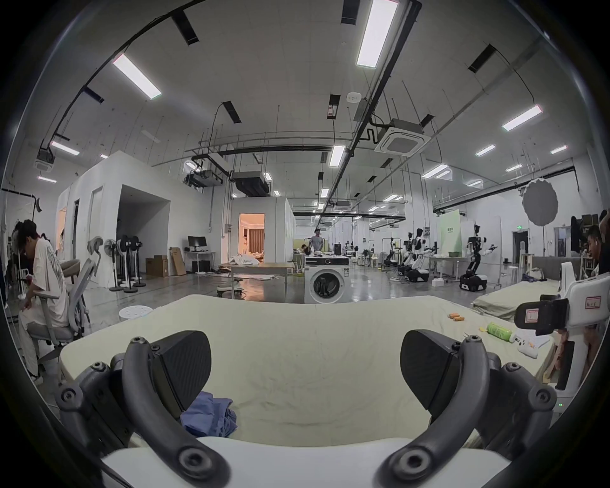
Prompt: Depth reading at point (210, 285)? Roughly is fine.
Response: 13 feet

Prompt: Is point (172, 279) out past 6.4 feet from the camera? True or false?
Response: True

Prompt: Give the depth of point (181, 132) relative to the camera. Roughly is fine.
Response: 17 feet

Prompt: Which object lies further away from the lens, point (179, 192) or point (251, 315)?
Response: Point (179, 192)

